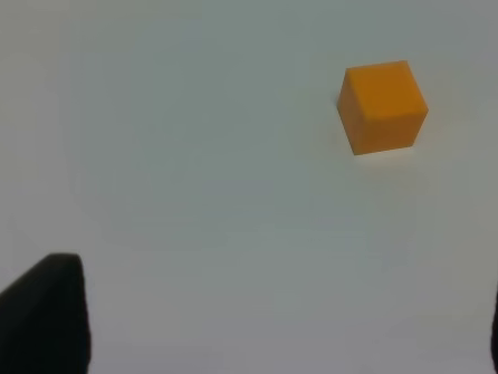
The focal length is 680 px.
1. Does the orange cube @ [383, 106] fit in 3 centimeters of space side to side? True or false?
false
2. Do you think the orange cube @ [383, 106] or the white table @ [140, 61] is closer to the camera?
the orange cube
